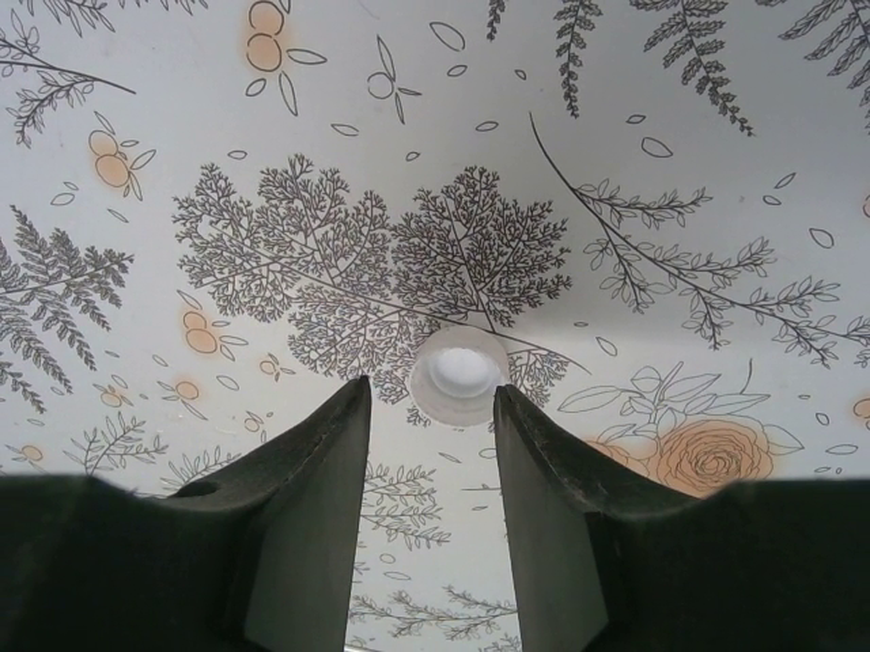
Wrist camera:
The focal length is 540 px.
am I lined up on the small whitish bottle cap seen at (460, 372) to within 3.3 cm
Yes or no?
yes

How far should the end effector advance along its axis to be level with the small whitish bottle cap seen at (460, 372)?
2 cm

